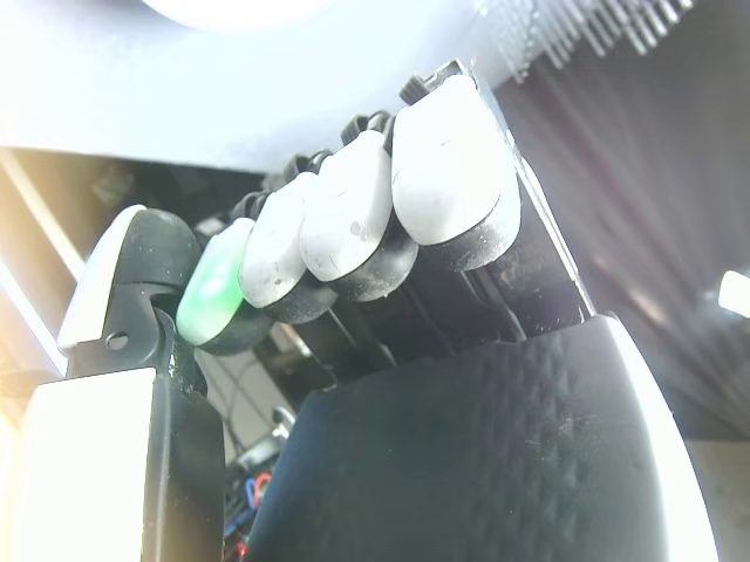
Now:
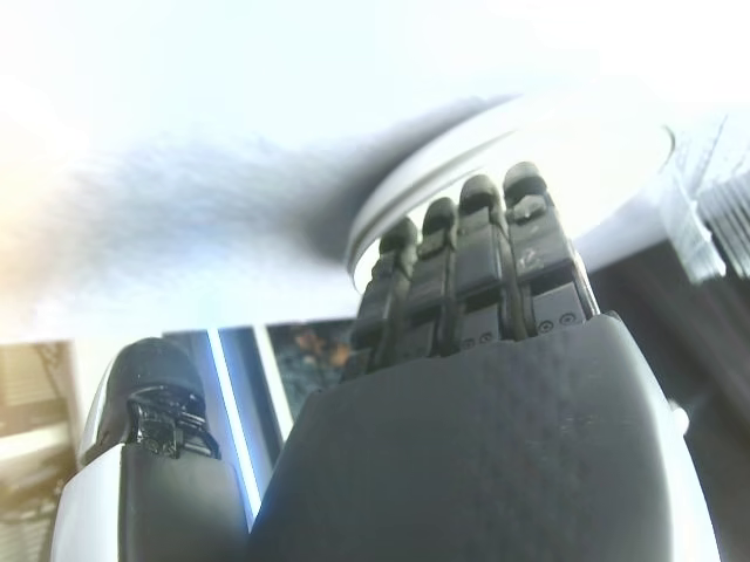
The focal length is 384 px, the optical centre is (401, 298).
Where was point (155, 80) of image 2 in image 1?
out of view
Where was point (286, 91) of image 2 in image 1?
out of view
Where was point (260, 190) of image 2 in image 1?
out of view
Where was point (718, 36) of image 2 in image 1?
out of view
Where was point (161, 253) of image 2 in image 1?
out of view
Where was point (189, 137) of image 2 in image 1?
out of view
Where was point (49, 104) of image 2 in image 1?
out of view
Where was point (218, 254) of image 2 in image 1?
out of view
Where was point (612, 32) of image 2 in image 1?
out of view
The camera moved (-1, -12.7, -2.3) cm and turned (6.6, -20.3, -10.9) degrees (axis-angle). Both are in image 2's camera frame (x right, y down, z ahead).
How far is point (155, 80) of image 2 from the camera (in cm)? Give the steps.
In image 1: out of view, so can't triangulate
Depth ≈ 11.0 cm
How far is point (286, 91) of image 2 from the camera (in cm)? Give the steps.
In image 1: out of view, so can't triangulate
Depth ≈ 13.1 cm
